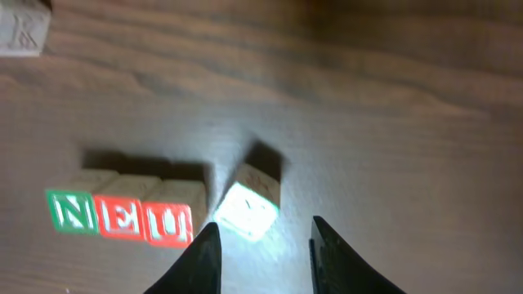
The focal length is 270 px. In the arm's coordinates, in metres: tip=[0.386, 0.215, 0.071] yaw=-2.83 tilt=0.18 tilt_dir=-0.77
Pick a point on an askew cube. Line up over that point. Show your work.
Askew cube: at (249, 205)
Where the gripper would land: (270, 166)
Error right in the image ≈ -0.009 m
Error up in the image ≈ -0.010 m
Image right, in the arm's axes = (cos(yaw), sin(yaw)) = (cos(-2.83), sin(-2.83)) = (-0.952, -0.307)
Image up, in the arm's axes = (-sin(yaw), cos(yaw)) = (0.307, -0.952)
Move = error right × image right + error up × image up = -0.009 × (-0.952, -0.307) + (-0.010) × (0.307, -0.952) = (0.005, 0.012) m
New position = tip + move = (0.386, 0.215) + (0.005, 0.012) = (0.391, 0.227) m
Length of the move = √(0.005² + 0.012²) = 0.013 m
Lined up before the move (within 0.02 m)? 0.013 < 0.02, so yes
